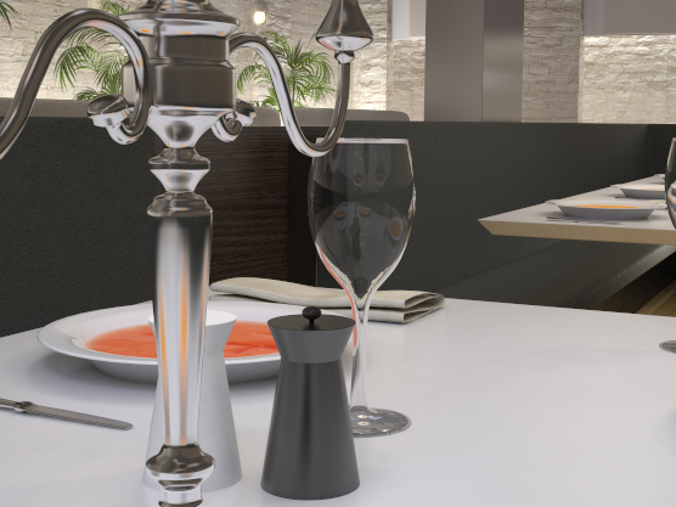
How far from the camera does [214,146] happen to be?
105 inches

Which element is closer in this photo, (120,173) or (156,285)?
(156,285)

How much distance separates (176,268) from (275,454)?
28 cm

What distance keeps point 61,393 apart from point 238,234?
1.84m

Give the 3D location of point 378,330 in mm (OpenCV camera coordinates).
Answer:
(48, 89, 1262)

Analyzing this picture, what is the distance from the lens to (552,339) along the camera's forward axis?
1.21m

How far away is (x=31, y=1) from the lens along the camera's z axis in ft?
24.7

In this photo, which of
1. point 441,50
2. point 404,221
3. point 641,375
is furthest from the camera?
point 441,50

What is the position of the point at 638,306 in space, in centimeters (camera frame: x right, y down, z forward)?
(162, 29, 574)

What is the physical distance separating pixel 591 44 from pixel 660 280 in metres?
7.04

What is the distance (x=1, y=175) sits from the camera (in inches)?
71.0

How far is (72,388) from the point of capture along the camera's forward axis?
987mm

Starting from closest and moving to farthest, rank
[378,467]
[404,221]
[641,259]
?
1. [378,467]
2. [404,221]
3. [641,259]

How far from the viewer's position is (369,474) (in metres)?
0.75

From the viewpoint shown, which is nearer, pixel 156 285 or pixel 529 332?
pixel 156 285

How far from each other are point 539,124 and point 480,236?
97 centimetres

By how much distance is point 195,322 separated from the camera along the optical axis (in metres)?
0.47

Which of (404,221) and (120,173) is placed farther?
(120,173)

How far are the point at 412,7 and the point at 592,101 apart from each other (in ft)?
8.21

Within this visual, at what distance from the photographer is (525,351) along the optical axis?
1147 mm

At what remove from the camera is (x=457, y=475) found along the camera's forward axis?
75 centimetres

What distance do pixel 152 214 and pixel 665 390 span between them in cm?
66

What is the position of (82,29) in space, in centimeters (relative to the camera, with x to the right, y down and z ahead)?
(-185, -162, 786)
